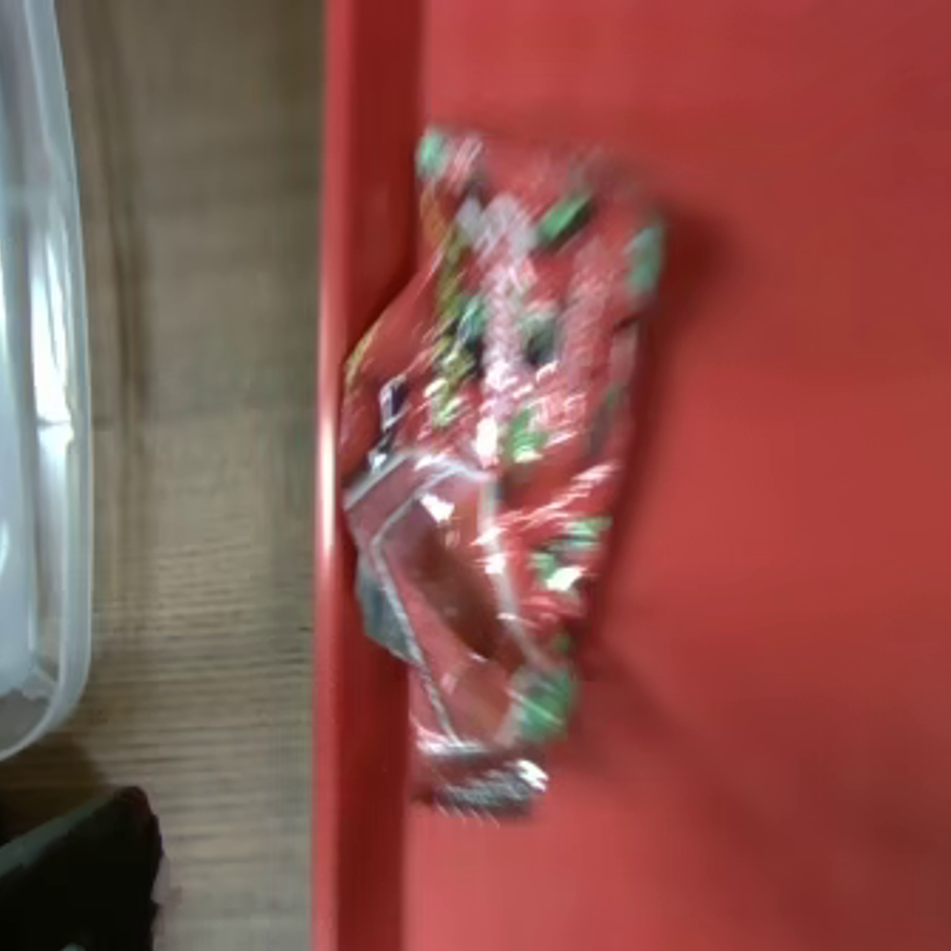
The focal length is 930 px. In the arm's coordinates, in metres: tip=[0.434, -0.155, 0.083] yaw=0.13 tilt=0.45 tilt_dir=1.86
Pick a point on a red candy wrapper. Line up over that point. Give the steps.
Red candy wrapper: at (489, 364)
Spot straight below the gripper: (643, 672)
Error right in the picture ≈ -0.030 m
Error up in the picture ≈ 0.059 m
Picture right, in the arm's axes = (cos(yaw), sin(yaw)) = (cos(0.13), sin(0.13)) = (0.992, 0.130)
Picture up, in the arm's axes = (-sin(yaw), cos(yaw)) = (-0.130, 0.992)
Move = error right · picture right + error up · picture up = -0.030 · (0.992, 0.130) + 0.059 · (-0.130, 0.992) = (-0.037, 0.055) m
Target = tip + move = (0.434, -0.155) + (-0.037, 0.055) = (0.397, -0.100) m
Length of the move = √((-0.037)² + 0.055²) = 0.066 m
Already lined up (within 0.02 m)? 0.066 ≥ 0.02, so no
